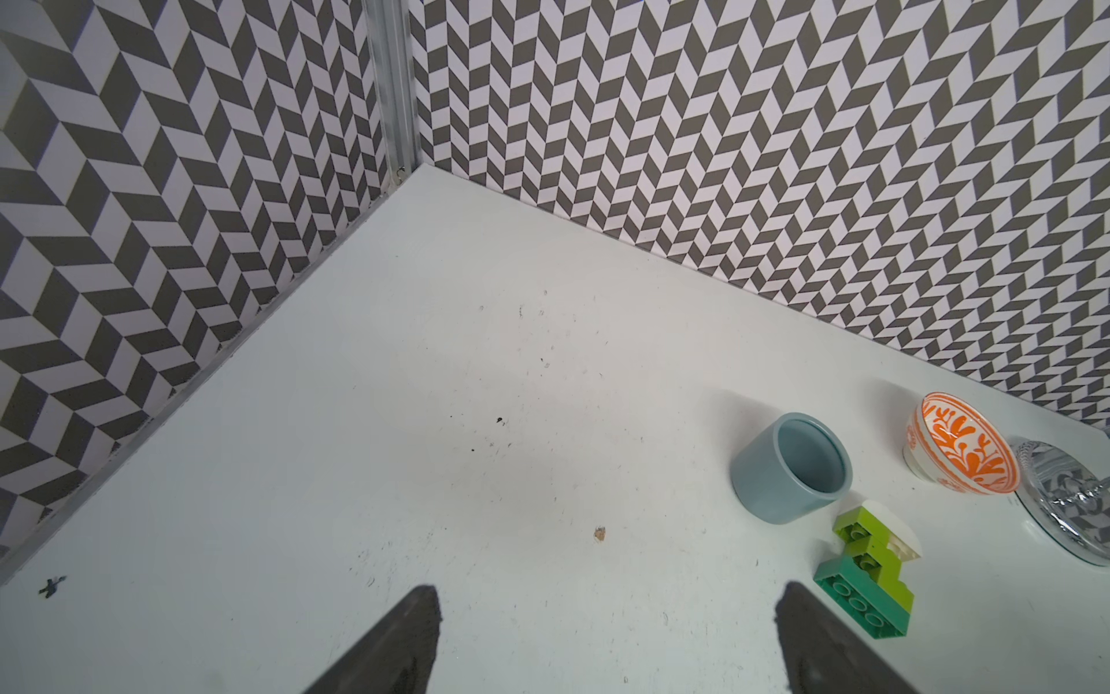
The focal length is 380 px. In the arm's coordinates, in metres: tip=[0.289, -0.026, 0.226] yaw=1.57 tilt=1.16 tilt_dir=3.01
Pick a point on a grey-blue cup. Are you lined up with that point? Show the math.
Grey-blue cup: at (780, 480)
Going straight down, the gripper lands at: (501, 660)
Offset right in the image ≈ 0.207 m
Offset up in the image ≈ 0.114 m
Image right, in the arm's axes = (cos(yaw), sin(yaw)) = (cos(1.57), sin(1.57)) = (0.001, 1.000)
Image up, in the arm's axes = (-sin(yaw), cos(yaw)) = (-1.000, 0.001)
Move = offset right × image right + offset up × image up = 0.207 × (0.001, 1.000) + 0.114 × (-1.000, 0.001) = (-0.114, 0.207) m
New position = tip + move = (0.289, -0.026) + (-0.114, 0.207) = (0.175, 0.181) m
Length of the move = √((-0.114)² + 0.207²) = 0.236 m
Lined up (within 0.02 m)? 0.236 ≥ 0.02, so no
